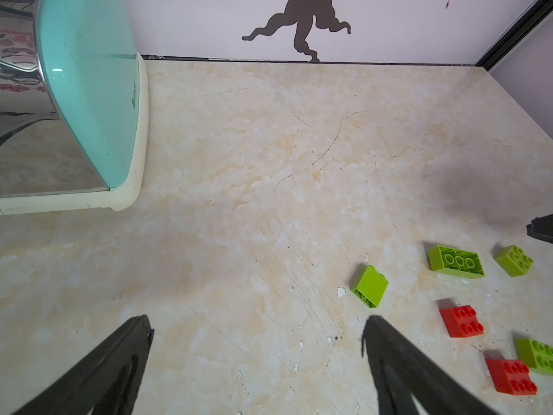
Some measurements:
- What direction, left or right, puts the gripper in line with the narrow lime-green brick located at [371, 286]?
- Right.
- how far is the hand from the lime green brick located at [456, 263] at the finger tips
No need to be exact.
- About 366 mm.
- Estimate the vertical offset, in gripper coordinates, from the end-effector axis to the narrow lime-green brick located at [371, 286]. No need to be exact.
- 137 mm down.
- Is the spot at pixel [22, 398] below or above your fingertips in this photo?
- Below.
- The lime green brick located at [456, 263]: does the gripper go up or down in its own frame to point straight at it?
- Down.
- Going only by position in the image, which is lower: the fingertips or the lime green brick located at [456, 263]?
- The fingertips.
